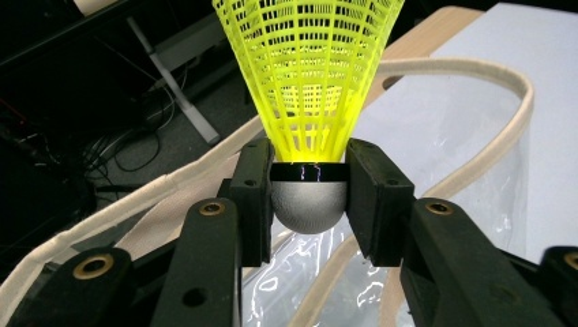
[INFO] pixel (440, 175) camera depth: 0.35 m.
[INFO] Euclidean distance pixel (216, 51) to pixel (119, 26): 0.70 m.
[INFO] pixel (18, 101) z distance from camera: 1.30 m.
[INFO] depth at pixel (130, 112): 1.52 m.
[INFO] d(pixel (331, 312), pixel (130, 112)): 1.56 m.
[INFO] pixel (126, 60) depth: 1.51 m.
